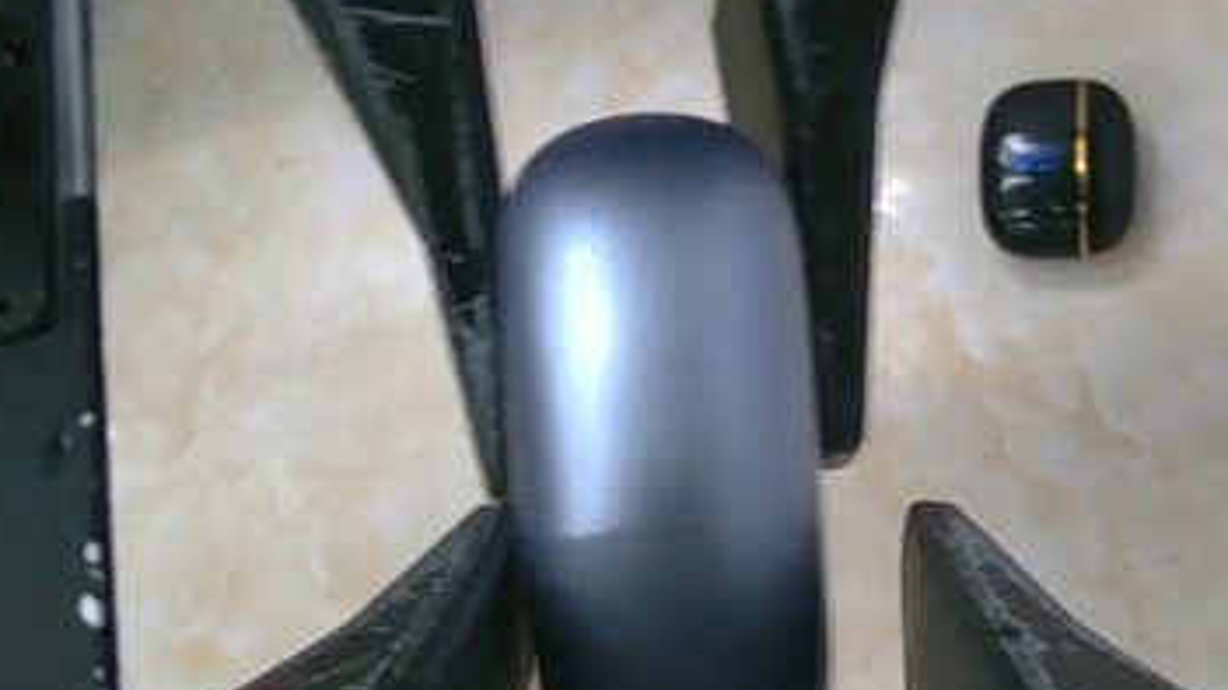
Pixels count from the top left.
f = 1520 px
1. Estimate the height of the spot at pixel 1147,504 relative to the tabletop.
0 millimetres
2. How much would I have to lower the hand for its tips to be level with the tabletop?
276 millimetres
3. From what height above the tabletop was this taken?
420 millimetres
